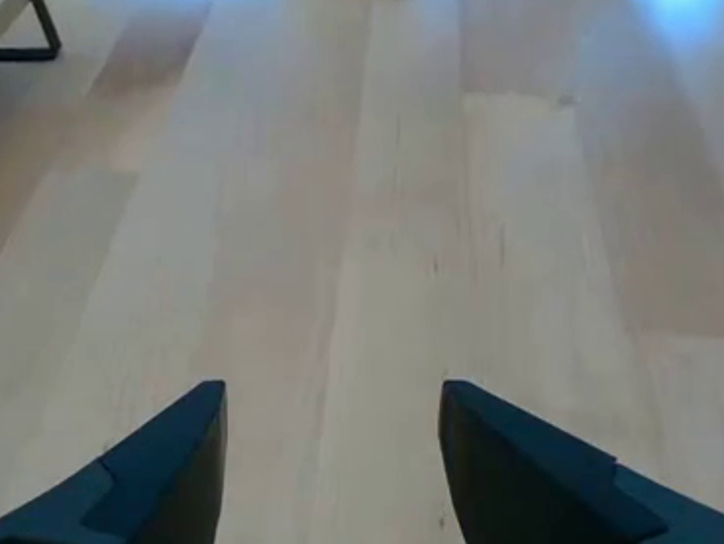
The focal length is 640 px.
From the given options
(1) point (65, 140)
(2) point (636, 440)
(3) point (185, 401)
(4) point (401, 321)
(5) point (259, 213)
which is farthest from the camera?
(1) point (65, 140)

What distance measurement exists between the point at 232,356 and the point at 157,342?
2.8cm

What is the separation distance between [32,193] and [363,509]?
0.650ft

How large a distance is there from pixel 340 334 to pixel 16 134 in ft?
0.652

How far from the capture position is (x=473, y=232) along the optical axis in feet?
0.812

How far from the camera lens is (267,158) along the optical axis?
27.8cm

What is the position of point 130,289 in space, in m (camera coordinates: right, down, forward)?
(-0.087, 0.007, 0.229)

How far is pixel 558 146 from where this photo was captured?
10.99 inches

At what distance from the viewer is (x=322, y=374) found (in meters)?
0.207

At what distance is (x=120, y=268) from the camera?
23.7cm

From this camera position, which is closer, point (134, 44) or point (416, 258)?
point (416, 258)

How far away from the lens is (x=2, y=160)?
0.917 ft

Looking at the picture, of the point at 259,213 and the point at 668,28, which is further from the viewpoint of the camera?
the point at 668,28

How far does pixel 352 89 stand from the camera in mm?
309

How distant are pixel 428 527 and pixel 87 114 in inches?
9.74

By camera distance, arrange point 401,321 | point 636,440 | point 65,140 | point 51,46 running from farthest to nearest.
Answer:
point 51,46 → point 65,140 → point 401,321 → point 636,440

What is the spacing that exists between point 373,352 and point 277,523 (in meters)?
0.064

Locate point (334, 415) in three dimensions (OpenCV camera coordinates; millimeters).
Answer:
(-9, 45, 197)

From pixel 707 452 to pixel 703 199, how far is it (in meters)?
0.107

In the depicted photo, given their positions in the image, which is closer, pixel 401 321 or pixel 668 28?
pixel 401 321

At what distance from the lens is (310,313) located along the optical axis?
8.78 inches

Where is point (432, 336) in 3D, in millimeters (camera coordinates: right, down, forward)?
(23, 22, 217)

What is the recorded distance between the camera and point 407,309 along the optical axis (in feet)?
0.737
